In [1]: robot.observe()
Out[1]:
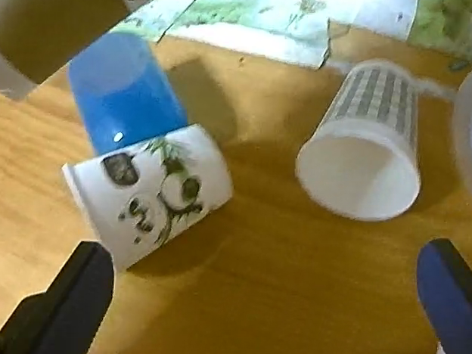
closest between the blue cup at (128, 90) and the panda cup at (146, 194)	the panda cup
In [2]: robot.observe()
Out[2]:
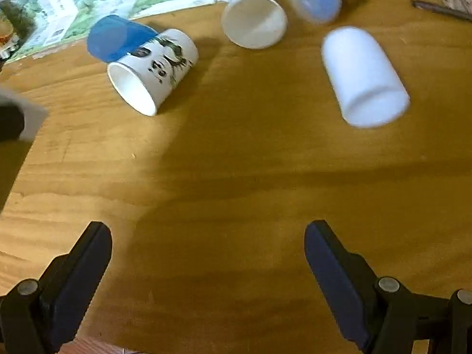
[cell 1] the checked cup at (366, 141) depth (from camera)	24.1 cm
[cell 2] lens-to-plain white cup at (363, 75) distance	22.2 cm
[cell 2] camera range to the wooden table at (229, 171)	27.0 cm
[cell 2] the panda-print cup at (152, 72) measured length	10.1 cm
